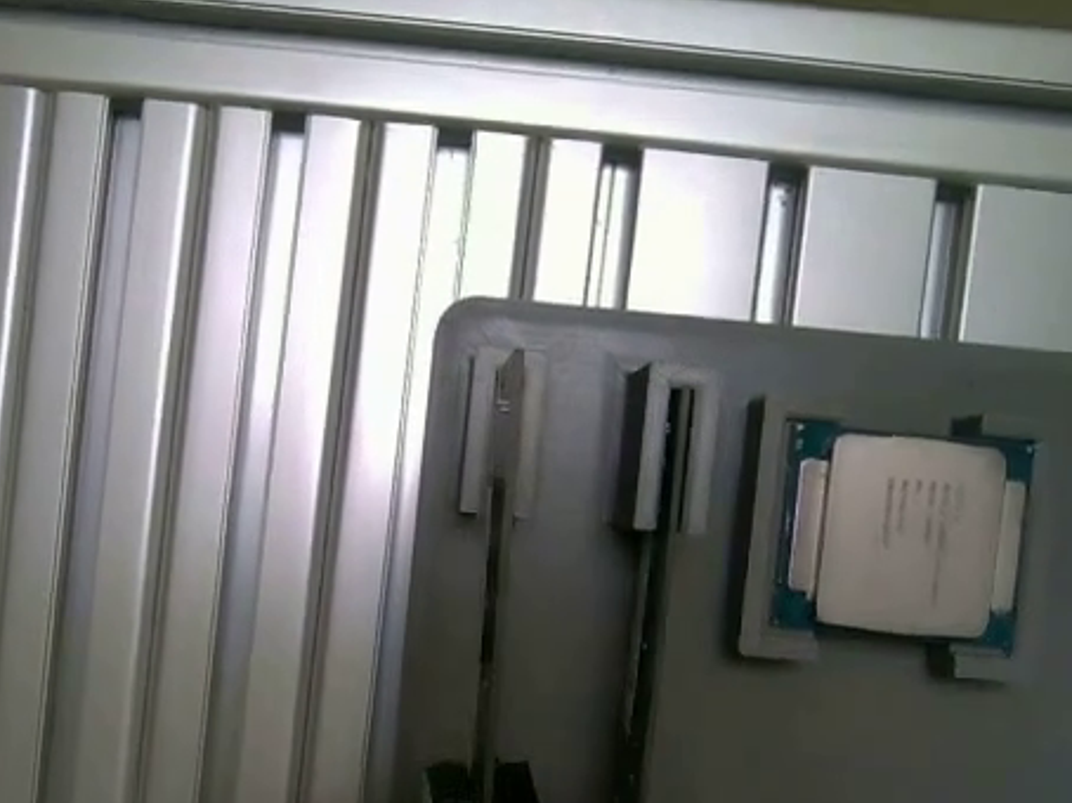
1. open gripper how much for the square silver processor chip? Tell me briefly.
I'd put it at 37 mm.
2. In three-dimensional space, how far apart are the square silver processor chip at 912,504 and the grey plastic holder tray at 933,799? Tell me briefly.
Roughly 70 mm in a straight line.
3. How far away does the square silver processor chip sit from the point where this was shot? Tell me briefly.
Close to 197 mm.
